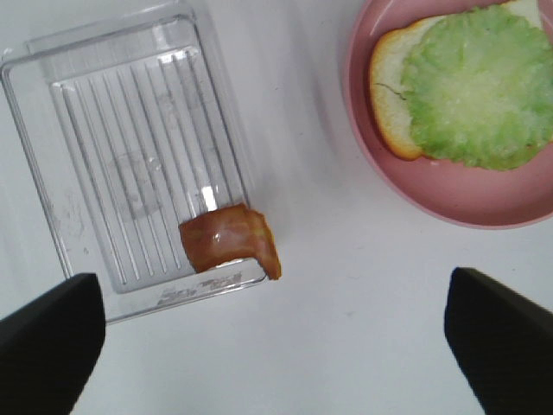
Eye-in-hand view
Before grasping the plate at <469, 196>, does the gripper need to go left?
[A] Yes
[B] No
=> B
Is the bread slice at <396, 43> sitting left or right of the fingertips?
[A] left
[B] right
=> B
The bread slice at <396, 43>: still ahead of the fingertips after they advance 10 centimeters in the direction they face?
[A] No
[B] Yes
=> B
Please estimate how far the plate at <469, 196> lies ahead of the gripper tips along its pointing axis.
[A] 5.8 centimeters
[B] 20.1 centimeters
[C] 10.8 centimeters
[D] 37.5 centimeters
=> B
